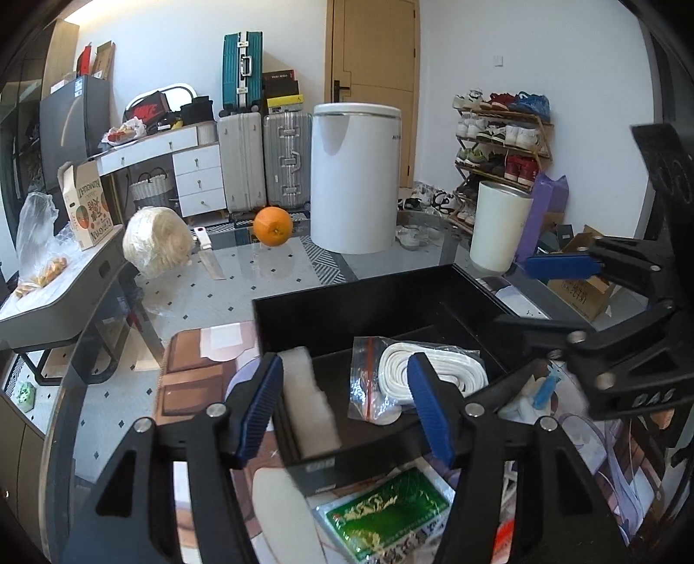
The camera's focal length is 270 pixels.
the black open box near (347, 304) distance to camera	20.2 cm
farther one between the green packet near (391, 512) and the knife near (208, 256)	the knife
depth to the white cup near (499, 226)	31.6 cm
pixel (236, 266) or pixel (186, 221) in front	pixel (236, 266)
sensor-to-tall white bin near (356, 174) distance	34.4 cm
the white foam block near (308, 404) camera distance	15.7 cm
